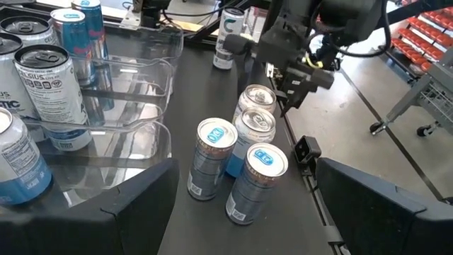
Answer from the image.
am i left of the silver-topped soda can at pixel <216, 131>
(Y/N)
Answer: N
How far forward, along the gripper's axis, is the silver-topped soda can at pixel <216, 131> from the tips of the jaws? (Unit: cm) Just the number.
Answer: 17.8
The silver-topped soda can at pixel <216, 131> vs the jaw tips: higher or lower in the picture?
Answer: higher
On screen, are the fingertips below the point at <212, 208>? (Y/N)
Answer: N
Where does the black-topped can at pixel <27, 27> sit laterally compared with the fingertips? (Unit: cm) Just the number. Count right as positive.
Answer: -29.5
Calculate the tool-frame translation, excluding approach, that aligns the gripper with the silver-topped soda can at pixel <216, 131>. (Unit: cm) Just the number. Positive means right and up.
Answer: [-2.6, -4.6]
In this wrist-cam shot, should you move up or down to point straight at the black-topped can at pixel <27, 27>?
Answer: up
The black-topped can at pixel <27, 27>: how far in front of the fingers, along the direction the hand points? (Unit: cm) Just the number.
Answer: 25.2
